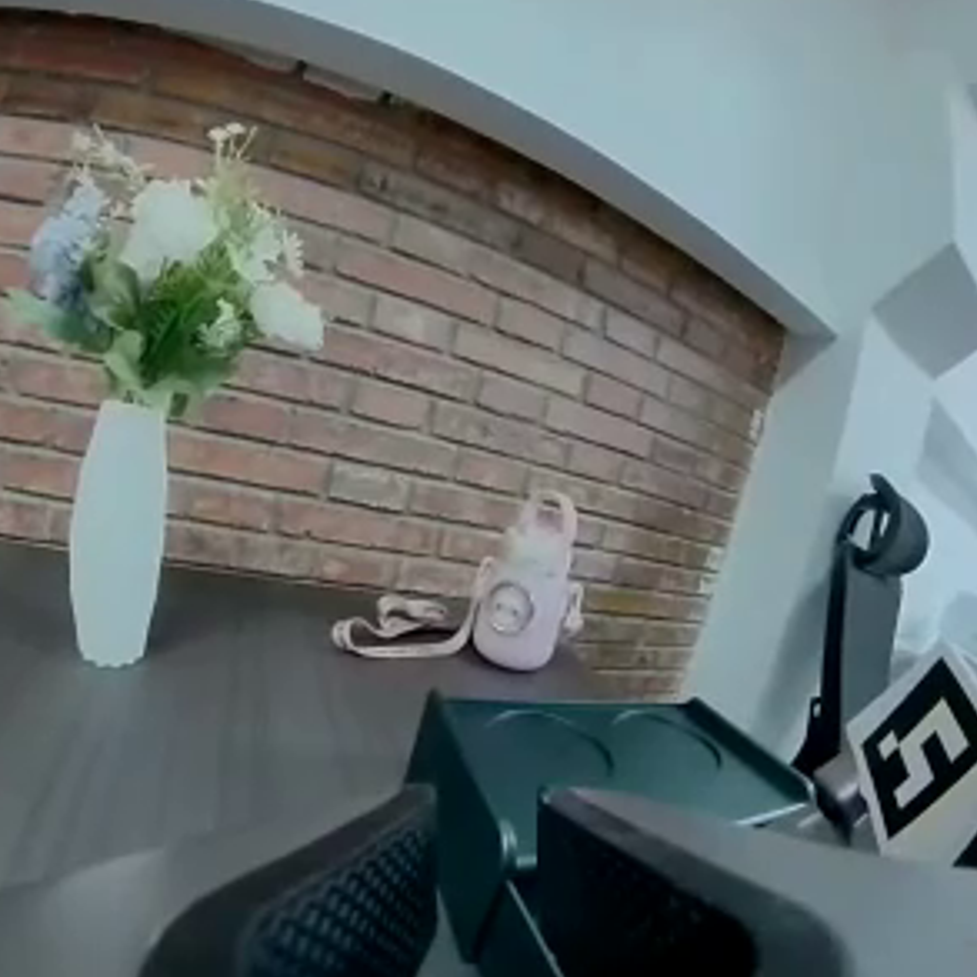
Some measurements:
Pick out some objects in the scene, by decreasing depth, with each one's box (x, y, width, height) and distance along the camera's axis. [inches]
white vase: [70, 400, 97, 267]; 13.0 in
flower bouquet: [10, 123, 313, 544]; 10.5 in

